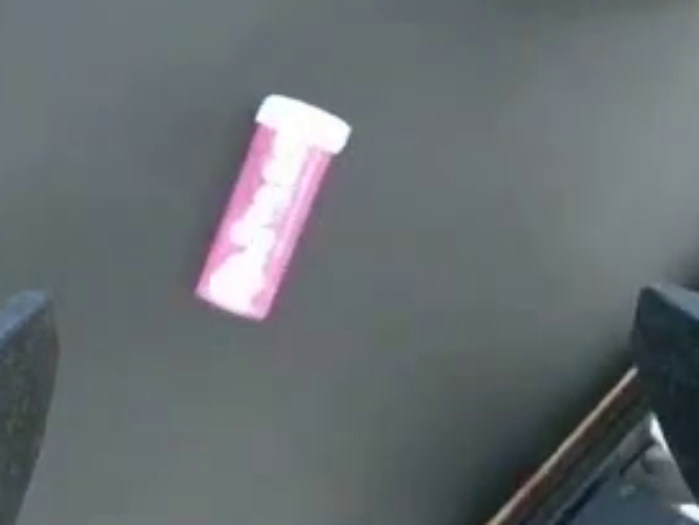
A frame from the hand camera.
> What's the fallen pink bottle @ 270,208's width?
~2.4 centimetres
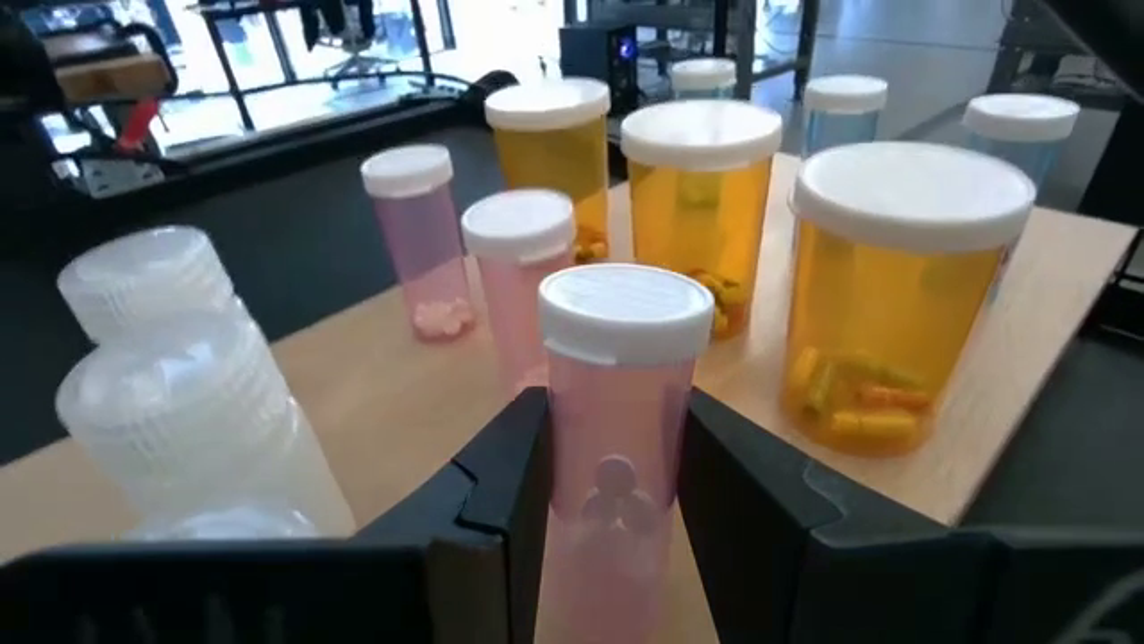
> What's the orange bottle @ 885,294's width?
~4.2 centimetres
